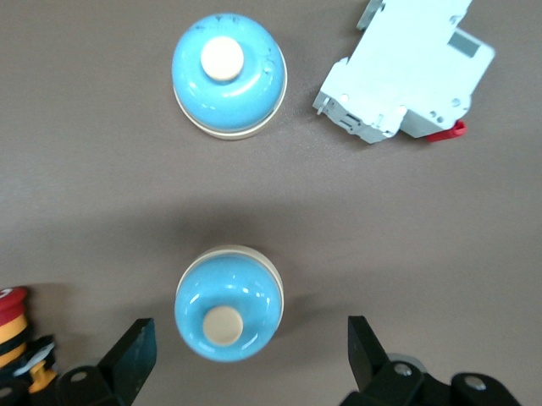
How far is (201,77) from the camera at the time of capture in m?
0.155

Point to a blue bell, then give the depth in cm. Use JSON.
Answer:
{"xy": [229, 303], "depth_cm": 16.6}

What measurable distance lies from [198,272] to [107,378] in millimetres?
71

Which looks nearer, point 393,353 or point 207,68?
point 207,68

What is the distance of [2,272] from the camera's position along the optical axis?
0.198 m

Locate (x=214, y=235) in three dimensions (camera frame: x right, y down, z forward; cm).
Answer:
(-3.5, 1.9, 19.8)

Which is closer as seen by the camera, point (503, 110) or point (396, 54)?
point (396, 54)

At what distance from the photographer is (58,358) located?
0.664ft

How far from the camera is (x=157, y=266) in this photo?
0.653 ft

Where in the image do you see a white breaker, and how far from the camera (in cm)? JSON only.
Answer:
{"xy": [408, 71], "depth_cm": 15.6}

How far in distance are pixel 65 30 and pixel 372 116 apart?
0.593ft

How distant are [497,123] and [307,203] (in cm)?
12.2

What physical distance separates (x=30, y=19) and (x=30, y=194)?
10.1 centimetres

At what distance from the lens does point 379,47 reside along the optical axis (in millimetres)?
156

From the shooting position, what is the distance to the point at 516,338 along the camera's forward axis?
0.666ft

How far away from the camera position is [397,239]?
19.8 centimetres

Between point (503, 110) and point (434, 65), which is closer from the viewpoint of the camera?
point (434, 65)

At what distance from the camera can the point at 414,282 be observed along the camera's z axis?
200mm

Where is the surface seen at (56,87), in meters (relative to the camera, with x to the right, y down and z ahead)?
(-0.127, -0.069, 0.191)
